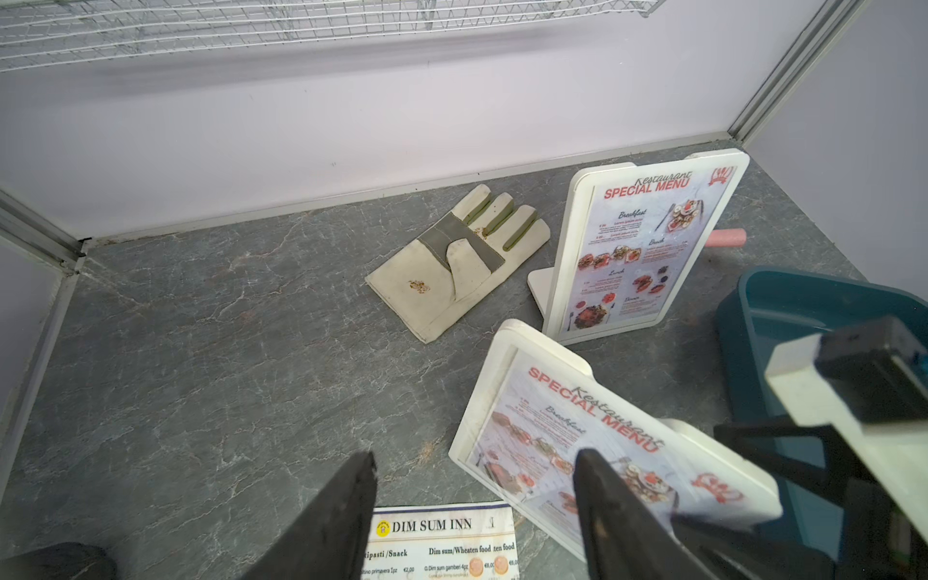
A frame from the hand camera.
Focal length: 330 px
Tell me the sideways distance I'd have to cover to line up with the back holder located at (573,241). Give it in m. right 0.100
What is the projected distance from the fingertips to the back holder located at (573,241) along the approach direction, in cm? 23.1
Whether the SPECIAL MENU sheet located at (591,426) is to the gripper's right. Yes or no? Yes
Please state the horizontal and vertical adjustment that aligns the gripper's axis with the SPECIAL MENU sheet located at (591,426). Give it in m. right 0.066; down 0.054
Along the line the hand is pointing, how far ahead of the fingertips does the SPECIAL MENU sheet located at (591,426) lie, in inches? 2.4
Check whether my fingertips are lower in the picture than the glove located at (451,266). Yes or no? Yes
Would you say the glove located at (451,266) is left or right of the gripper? left
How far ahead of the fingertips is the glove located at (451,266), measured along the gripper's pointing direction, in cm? 36.4
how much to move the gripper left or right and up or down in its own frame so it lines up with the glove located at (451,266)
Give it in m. left 0.023; down 0.098
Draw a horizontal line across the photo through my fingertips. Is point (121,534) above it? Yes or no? No
